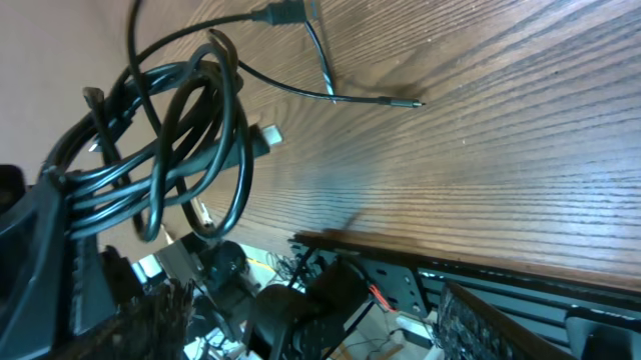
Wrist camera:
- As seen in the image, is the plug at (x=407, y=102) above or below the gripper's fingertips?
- In the image, the plug at (x=407, y=102) is above the gripper's fingertips.
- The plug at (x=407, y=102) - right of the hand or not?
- yes
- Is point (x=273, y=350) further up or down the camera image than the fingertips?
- Point (x=273, y=350) is further down in the camera image.
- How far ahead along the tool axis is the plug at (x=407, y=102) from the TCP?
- 20.8 centimetres from the fingertips.
